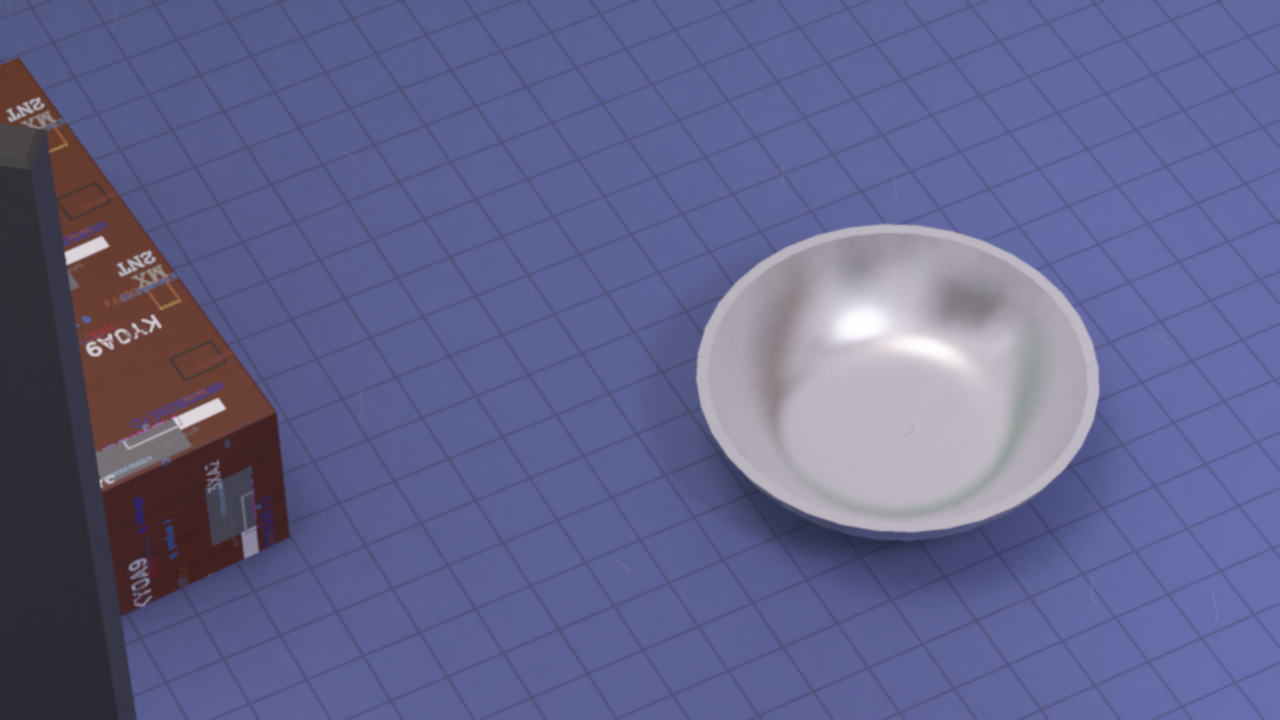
Operator: How far from the camera would you say the spot at (644, 261) is in centimetres?
Robot: Roughly 123.6 centimeters from the viewpoint.
Operator: If I'm looking through this camera, how far away is the bowl seen at (897, 380) in centimetres?
Robot: Somewhere near 120.2 centimeters.
Operator: Tell me the distance from the camera to the spot at (157, 582). Use centimetres.
Robot: Somewhere near 115.5 centimeters.
Operator: Measure the spot at (752, 675) to the bowl seen at (897, 380), straight line. Use centimetres.
Robot: It comes to 10.3 centimeters.
Operator: Depth of the spot at (1274, 689) from the viewer in centimetres?
Robot: 114.0 centimeters.
Operator: Who's farther from the camera here, the spot at (18, 309) or the spot at (752, 675)?
Robot: The spot at (752, 675), I'd say.
